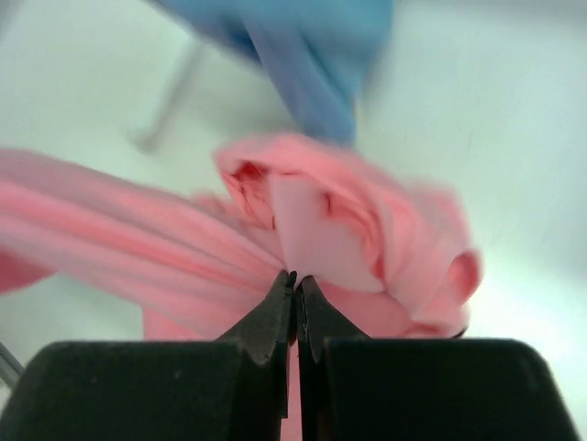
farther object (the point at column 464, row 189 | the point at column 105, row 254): point at column 464, row 189
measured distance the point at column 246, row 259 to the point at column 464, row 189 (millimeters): 197
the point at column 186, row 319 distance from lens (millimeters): 159
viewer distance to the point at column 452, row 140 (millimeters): 288
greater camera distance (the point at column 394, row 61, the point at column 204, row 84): point at column 204, row 84
